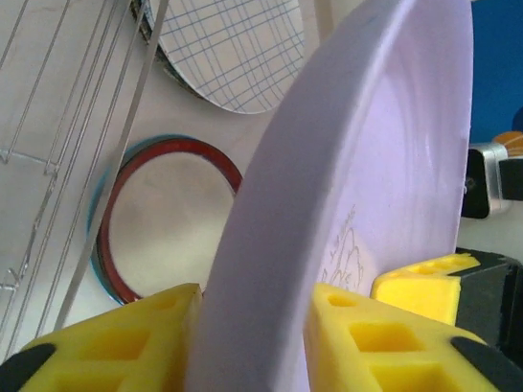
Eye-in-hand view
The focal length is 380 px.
Query: Figure out the three-component gripper-frame offset to the rack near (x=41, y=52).
Result: Roughly 19.7 cm to the left, 1.2 cm up and 29.2 cm forward.
